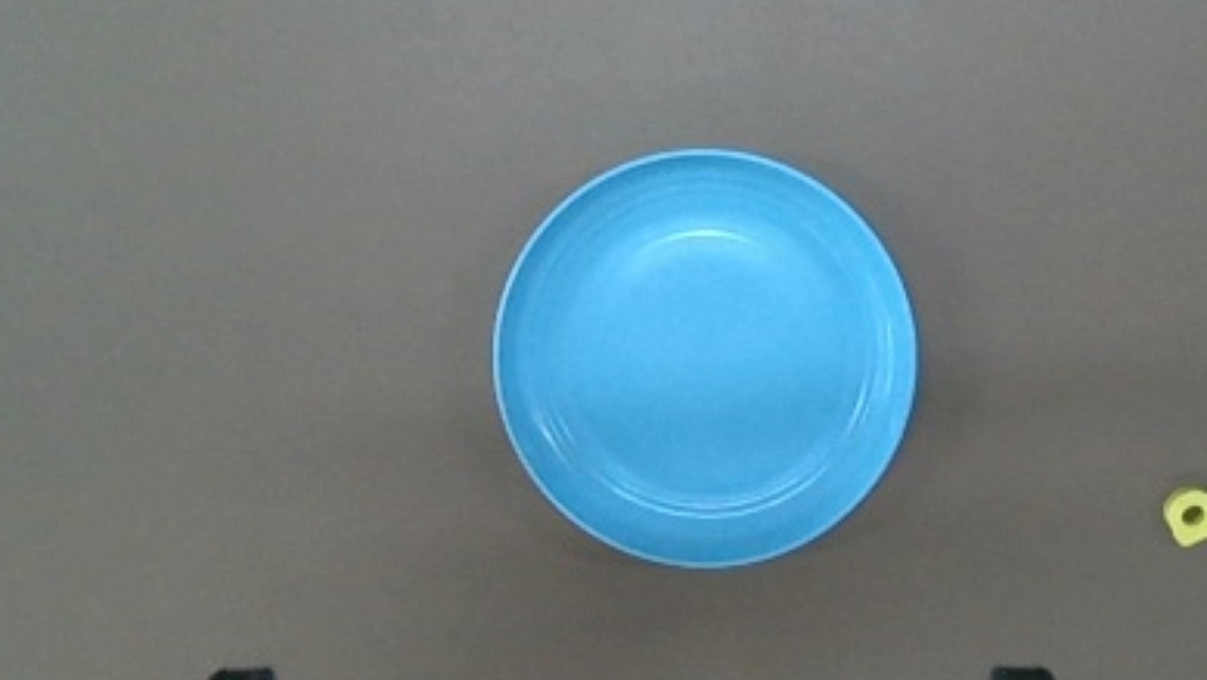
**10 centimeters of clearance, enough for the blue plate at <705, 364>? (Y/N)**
N

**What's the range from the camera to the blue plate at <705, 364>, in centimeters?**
roughly 58.1 centimeters

